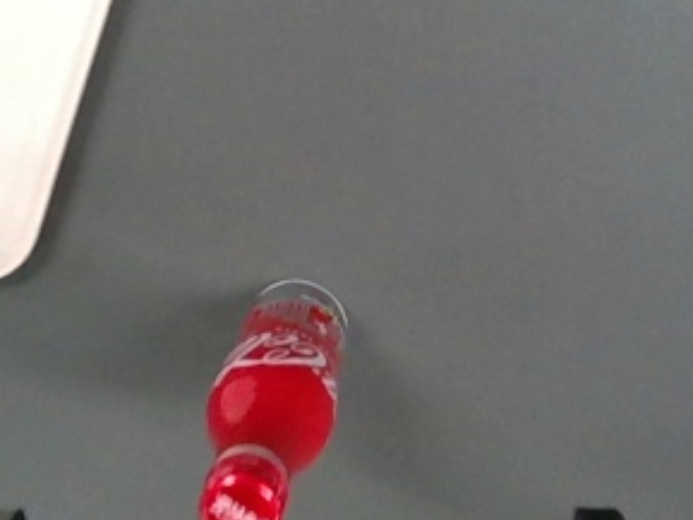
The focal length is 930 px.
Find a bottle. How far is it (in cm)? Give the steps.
Pixel: (272, 410)
Opposite edges: (212, 386), (326, 442)
Apparent span = √((326 - 212)² + (442 - 386)²) = 127 px
True span ≈ 5.1 cm
Depth = focal length × true span / apparent span = 930 × 5.1 / 127 = 37.3 cm
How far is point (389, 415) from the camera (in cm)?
49.6
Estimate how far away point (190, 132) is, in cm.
46.6
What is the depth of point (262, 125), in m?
0.46
